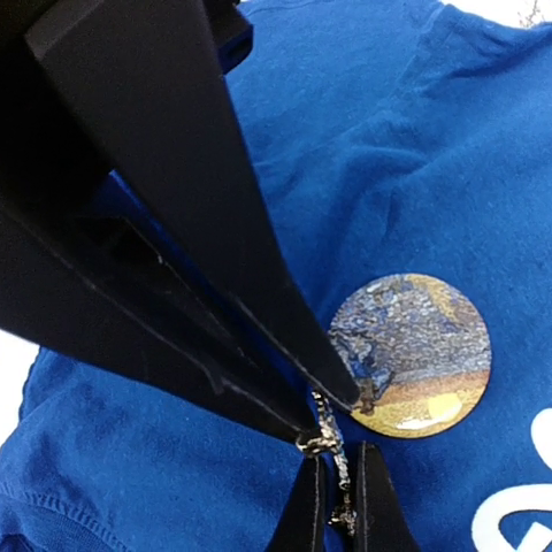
If someone blew on the brooch from the side facing away from the middle of the photo, which way would it drift in the image, left or right?

Left

If the two vertical halves of the frame changed places, would the brooch be found to the right of the centre line?

No

